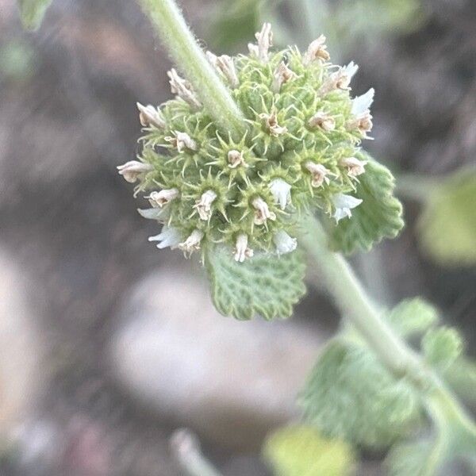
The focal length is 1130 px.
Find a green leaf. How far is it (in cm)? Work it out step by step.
Location: (358, 397)
Endpoints: (312, 370), (411, 429)
Span in the image = √((411 - 312)² + (429 - 370)²) = 115 px
Real span ≈ 1.0 cm
Depth = focal length · real span / span in the image = 1130 · 1.0 / 115 = 9.8 cm
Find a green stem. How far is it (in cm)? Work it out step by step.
Location: (381, 332)
Endpoints: (304, 233), (474, 443)
Span in the image = √((474 - 304)² + (443 - 233)²) = 270 px
Real span ≈ 2.3 cm
Depth = focal length · real span / span in the image = 1130 · 2.3 / 270 = 9.6 cm
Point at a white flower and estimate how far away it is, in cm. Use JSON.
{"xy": [182, 89], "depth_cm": 8.3}
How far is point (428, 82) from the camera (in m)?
0.145
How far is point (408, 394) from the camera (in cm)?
9.9
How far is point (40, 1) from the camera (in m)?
0.075
